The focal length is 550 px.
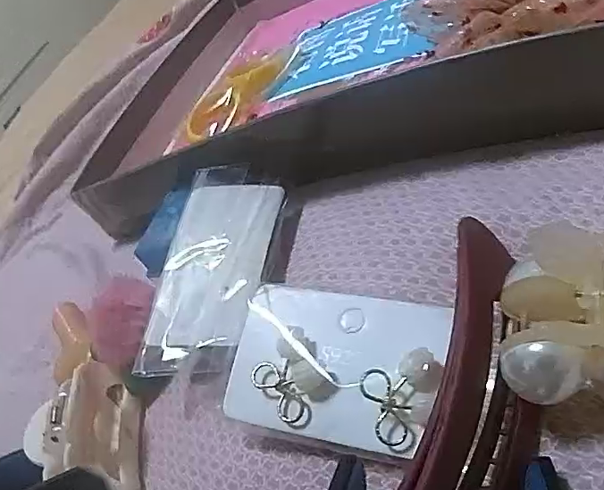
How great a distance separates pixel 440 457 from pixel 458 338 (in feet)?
0.08

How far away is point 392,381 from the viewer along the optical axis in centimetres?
12.8

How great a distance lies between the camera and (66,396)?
0.596 ft

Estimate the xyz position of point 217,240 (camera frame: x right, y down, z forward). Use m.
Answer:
(-0.031, -0.002, 0.197)

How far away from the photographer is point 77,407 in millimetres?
179

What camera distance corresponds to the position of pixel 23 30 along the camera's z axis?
84.44 inches

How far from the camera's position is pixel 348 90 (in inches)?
6.97

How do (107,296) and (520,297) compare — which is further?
(107,296)

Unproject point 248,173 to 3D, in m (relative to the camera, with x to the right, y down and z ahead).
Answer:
(-0.021, -0.028, 0.214)

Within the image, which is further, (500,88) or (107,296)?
(107,296)

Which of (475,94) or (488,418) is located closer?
(488,418)

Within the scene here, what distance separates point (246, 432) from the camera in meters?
0.16

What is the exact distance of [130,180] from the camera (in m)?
0.25

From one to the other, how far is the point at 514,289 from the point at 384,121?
0.301 ft

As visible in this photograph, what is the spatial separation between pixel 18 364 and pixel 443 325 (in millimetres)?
272

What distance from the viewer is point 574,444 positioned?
0.10 metres

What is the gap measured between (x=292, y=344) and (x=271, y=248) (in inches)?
2.12
